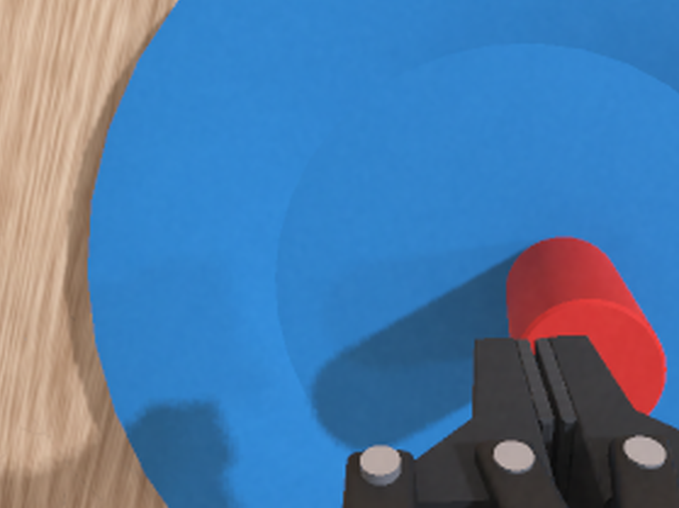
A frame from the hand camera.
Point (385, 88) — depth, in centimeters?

Approximately 20 centimeters.

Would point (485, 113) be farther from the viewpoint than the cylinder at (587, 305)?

Yes.

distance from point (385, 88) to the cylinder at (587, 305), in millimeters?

Approximately 82 millimeters.

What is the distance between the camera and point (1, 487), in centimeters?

Approximately 26 centimeters.

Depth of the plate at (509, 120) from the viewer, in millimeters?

Approximately 198 millimeters.

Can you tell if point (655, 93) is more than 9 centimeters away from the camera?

Yes.

